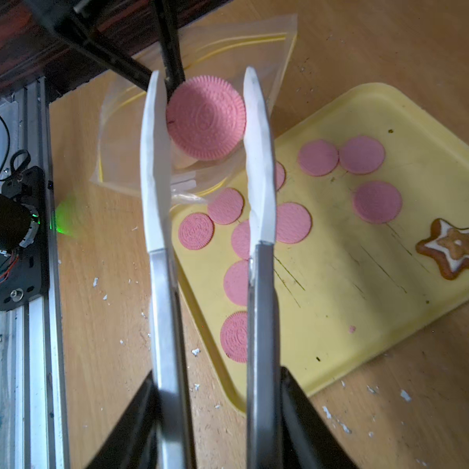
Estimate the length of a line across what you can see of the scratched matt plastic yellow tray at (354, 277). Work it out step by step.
Real size ≈ 22.6 cm
Edge pixels: (310, 116), (434, 319)
Size in pixels = √((434 − 310)² + (319 − 116)²) = 238 px
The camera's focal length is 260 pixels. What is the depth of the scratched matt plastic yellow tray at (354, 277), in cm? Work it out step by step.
Distance = focal length × real size ÷ size in pixels = 260 × 22.6 ÷ 238 = 24.7 cm
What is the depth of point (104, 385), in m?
0.28
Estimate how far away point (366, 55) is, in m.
0.32
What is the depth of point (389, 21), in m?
0.33
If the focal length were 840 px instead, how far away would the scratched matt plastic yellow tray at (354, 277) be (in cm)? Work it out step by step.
Distance = focal length × real size ÷ size in pixels = 840 × 22.6 ÷ 238 = 79.8 cm
